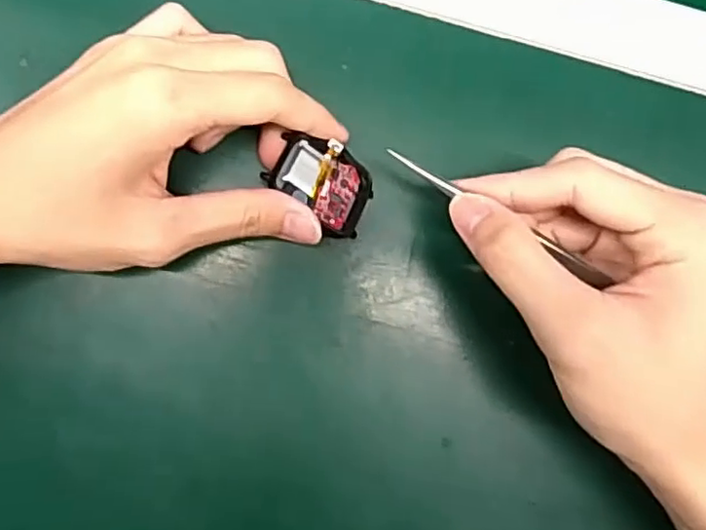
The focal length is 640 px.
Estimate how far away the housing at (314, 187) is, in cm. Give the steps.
Edge pixels: (284, 136), (366, 208)
True size ~ 4.7 cm
Size in pixels = sqrt((366 - 284)**2 + (208 - 136)**2) = 109 px
Distance from the camera = focal length * true size / size in pixels = 640 * 4.7 / 109 = 27.6 cm
